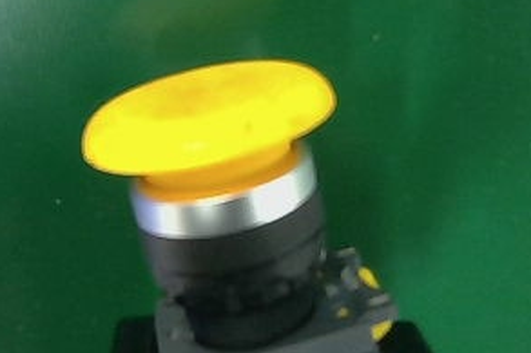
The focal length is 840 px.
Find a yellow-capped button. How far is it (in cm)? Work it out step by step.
Position in the image: (205, 131)
Edges: (83, 154), (334, 107)
Size in the image = sqrt((334 - 83)**2 + (154 - 107)**2) = 255 px
True size ~ 4.4 cm
Depth = focal length * true size / size in the image = 840 * 4.4 / 255 = 14.5 cm
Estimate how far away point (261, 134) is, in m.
0.14
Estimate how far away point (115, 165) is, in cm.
13.8
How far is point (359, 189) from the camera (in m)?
0.17
